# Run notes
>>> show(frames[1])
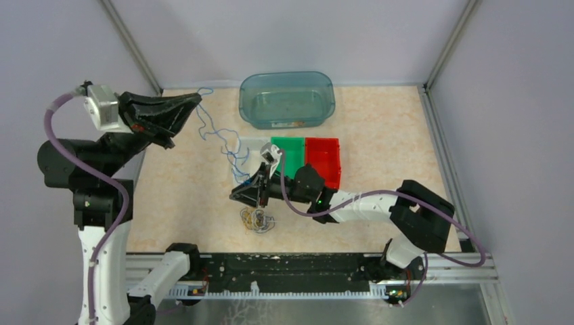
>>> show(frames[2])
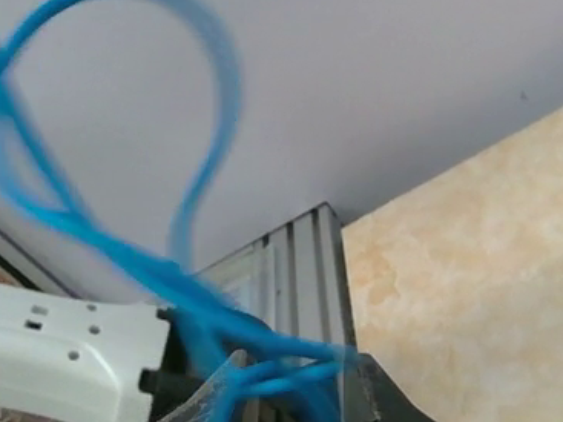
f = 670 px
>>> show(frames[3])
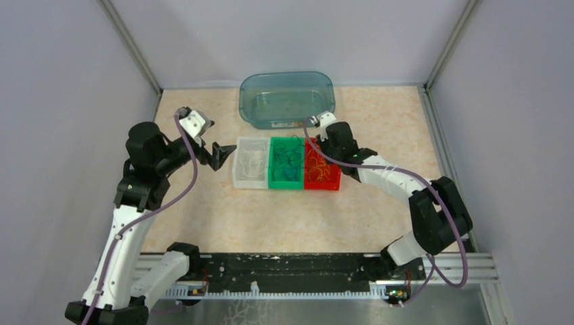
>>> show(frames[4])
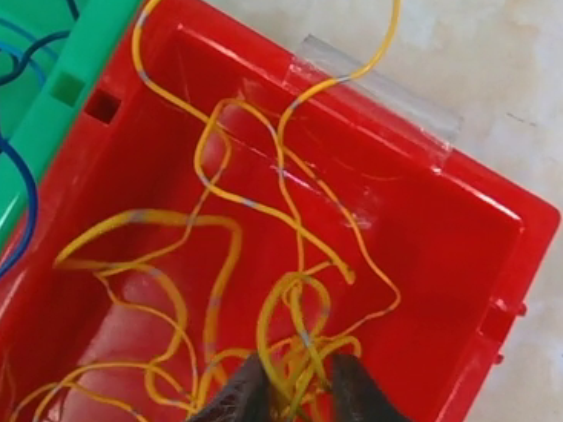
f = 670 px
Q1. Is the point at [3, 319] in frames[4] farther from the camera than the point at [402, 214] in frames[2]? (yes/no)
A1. No.

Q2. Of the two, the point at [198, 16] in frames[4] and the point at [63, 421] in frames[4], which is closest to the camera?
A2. The point at [198, 16] in frames[4].

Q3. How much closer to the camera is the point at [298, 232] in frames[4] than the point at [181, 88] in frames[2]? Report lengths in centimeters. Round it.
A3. 37 centimetres.

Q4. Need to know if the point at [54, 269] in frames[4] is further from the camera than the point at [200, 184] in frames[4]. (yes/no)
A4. No.

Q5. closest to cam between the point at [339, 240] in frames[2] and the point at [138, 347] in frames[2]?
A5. The point at [138, 347] in frames[2].

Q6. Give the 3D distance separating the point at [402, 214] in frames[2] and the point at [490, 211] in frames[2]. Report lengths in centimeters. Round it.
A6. 9 centimetres.

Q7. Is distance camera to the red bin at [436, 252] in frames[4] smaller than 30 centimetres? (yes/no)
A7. Yes.

